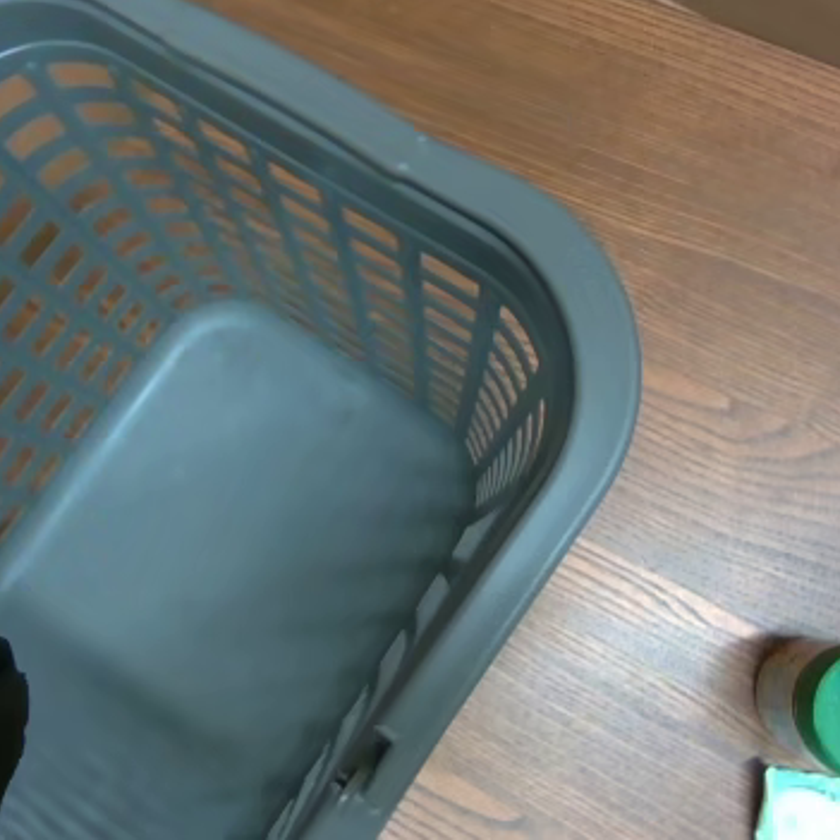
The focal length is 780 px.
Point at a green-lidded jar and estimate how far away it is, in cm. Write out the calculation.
Location: (822, 685)
Edge pixels: (817, 764), (829, 645)
Size in the image = sqrt((829 - 817)**2 + (764 - 645)**2) = 120 px
Real size ~ 5.8 cm
Depth = focal length * real size / size in the image = 780 * 5.8 / 120 = 37.7 cm
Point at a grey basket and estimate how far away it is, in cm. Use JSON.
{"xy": [144, 360], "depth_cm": 50.2}
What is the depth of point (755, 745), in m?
0.45
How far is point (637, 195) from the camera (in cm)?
53.6
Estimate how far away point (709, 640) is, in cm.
46.5
